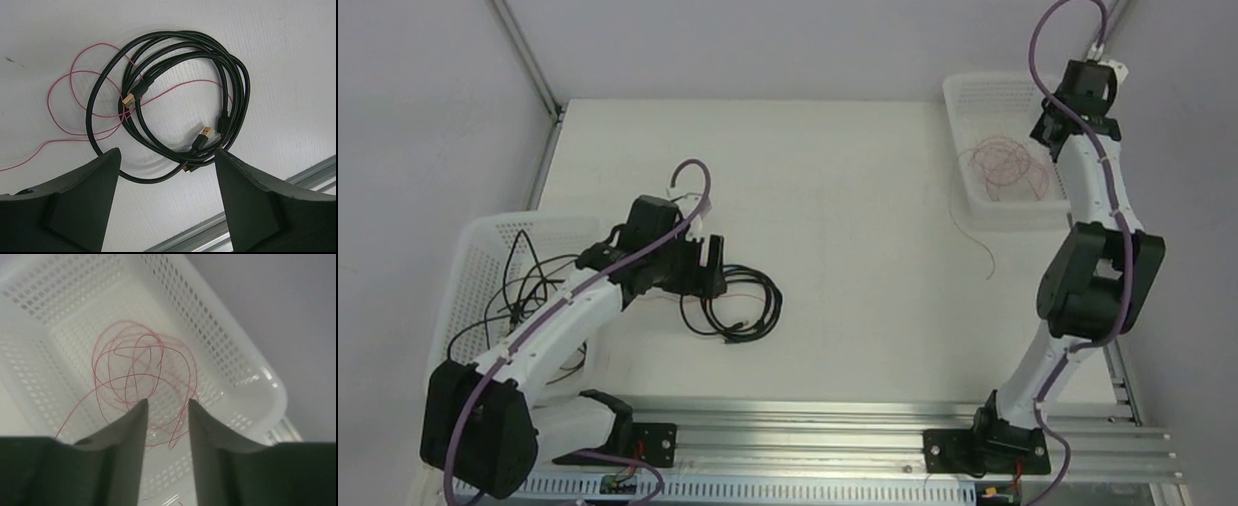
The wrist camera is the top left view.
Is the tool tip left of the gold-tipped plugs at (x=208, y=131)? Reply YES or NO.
YES
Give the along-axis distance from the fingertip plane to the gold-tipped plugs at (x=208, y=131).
70 mm
